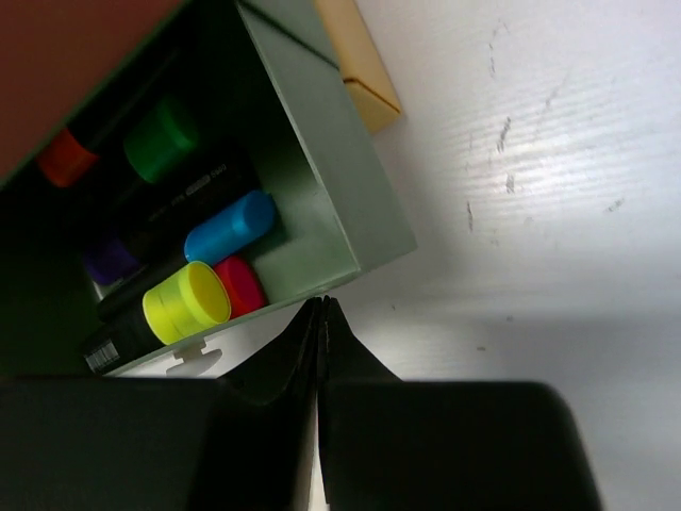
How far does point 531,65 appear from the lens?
0.638 ft

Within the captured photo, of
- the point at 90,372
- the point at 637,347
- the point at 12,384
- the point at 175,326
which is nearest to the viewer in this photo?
the point at 12,384

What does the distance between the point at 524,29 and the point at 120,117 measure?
187mm

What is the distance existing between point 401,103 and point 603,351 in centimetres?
15.9

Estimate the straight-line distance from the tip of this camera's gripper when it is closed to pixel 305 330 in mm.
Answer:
38

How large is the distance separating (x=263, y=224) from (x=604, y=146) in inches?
6.11

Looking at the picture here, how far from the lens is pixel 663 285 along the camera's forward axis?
0.181 metres

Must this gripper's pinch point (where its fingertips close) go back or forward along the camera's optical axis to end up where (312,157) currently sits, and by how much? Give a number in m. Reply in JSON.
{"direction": "back", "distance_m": 0.045}

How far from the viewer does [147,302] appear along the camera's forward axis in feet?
0.553

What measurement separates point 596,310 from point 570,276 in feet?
0.063

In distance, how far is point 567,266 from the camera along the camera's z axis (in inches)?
7.76

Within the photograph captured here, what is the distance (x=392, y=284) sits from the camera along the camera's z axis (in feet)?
0.776

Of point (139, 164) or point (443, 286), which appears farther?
point (443, 286)

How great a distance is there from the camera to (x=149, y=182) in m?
0.186

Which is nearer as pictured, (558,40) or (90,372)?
(558,40)

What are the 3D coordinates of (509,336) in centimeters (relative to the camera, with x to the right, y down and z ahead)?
(8.6, 3.8, 21.2)

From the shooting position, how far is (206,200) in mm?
175

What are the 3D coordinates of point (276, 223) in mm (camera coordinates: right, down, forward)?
(-27, -16, 175)

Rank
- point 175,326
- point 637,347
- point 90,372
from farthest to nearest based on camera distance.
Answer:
point 90,372 > point 637,347 > point 175,326

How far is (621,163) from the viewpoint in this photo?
183 millimetres

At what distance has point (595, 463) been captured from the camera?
0.200 m

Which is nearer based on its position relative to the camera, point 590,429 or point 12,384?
point 12,384

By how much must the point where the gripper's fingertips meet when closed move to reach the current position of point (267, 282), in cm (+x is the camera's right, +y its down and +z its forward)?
(-2.6, -0.7, 3.3)

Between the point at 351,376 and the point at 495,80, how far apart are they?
18.1cm

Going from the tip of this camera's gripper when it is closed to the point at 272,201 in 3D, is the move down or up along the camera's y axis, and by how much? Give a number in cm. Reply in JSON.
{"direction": "up", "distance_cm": 4.1}

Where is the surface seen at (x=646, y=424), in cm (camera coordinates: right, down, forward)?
(14.0, 7.5, 18.9)

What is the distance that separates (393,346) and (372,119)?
12.5 cm
